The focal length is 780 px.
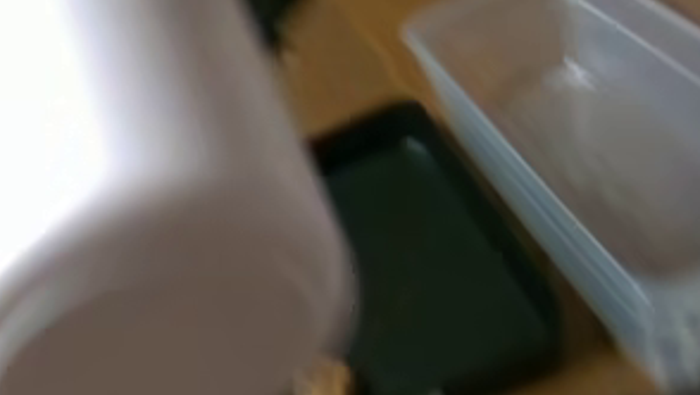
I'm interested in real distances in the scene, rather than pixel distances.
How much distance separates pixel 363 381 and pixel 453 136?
239 millimetres

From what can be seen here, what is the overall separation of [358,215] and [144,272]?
0.54 metres

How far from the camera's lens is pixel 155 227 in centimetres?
8.4

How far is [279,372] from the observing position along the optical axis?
0.11 m

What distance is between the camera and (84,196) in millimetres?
83

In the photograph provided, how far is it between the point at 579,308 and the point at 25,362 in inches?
18.00

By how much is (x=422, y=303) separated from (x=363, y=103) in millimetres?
257

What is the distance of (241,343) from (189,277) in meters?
0.02

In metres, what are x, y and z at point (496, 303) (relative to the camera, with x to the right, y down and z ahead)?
(0.091, 0.069, 0.526)

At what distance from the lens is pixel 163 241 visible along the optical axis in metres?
0.09

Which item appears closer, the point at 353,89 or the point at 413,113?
the point at 413,113

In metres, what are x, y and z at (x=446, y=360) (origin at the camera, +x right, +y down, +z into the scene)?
(0.058, 0.103, 0.506)

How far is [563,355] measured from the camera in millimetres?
486

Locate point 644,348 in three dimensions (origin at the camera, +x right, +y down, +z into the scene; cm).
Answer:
(15.2, 8.1, 44.8)

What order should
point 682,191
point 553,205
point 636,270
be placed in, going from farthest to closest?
point 682,191 > point 636,270 > point 553,205

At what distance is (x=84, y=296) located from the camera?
8.6 centimetres

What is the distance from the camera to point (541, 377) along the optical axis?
48.0cm

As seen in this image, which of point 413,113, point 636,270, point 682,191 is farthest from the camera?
point 413,113

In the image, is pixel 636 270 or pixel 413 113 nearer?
pixel 636 270

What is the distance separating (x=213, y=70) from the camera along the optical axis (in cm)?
10.4

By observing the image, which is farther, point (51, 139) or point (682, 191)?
point (682, 191)

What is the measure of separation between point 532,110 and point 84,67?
0.59 m

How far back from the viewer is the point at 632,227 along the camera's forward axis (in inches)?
21.24
